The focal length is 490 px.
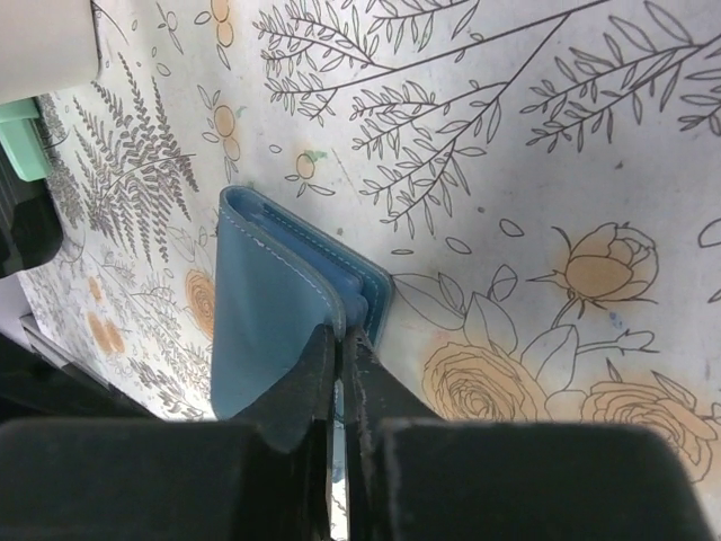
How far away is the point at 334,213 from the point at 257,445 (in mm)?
122

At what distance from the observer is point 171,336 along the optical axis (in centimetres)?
28.4

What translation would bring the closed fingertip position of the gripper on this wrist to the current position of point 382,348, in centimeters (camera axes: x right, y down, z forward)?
(1.3, 0.6, 1.0)

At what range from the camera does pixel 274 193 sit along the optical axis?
169 mm

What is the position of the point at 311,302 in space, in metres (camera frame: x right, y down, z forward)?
(-0.015, 0.010, 0.146)

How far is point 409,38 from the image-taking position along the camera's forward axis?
0.376 ft

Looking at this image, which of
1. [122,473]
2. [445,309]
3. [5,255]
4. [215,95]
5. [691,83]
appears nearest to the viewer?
[122,473]

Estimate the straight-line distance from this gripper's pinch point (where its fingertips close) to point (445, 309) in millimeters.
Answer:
34

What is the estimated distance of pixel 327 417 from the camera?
0.081 metres

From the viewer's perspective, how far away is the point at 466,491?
0.102 feet

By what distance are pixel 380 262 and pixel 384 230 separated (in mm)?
11

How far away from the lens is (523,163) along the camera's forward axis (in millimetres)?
107

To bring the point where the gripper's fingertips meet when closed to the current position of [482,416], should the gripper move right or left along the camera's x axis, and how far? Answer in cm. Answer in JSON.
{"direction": "right", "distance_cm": 4.1}

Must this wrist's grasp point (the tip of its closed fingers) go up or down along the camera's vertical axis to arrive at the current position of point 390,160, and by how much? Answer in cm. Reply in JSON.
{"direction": "up", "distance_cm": 4.9}

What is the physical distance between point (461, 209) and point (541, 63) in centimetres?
3.7

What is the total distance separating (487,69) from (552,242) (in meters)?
0.040

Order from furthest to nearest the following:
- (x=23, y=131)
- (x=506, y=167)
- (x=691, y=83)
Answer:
(x=23, y=131) > (x=506, y=167) > (x=691, y=83)

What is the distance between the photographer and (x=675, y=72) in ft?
0.275

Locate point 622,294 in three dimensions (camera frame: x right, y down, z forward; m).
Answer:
(0.054, 0.005, 0.102)

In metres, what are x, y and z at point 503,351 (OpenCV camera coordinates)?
(0.037, 0.021, 0.128)

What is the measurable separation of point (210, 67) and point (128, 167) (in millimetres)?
100

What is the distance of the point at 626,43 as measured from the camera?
0.087 meters

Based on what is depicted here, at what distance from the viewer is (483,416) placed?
140mm

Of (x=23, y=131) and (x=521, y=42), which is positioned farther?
(x=23, y=131)

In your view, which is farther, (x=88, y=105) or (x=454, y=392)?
(x=88, y=105)

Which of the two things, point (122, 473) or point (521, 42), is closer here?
point (122, 473)
